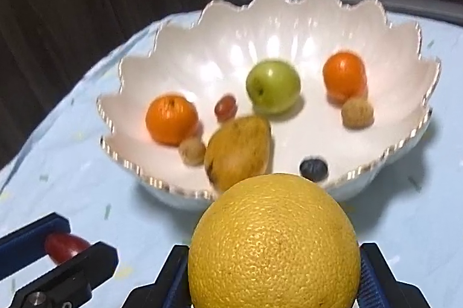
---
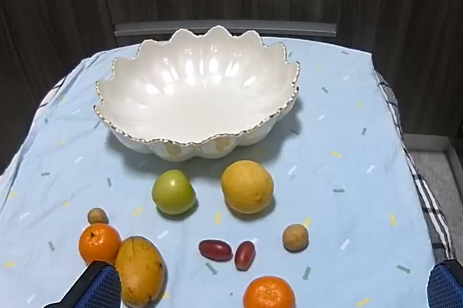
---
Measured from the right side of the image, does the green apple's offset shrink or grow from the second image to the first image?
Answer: shrink
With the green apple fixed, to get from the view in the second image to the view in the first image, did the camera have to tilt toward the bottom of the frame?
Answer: yes
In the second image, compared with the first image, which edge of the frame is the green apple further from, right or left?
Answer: right
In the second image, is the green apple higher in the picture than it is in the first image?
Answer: no
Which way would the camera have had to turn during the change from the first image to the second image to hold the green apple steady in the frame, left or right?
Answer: left
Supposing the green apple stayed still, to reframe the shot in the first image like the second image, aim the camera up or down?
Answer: up
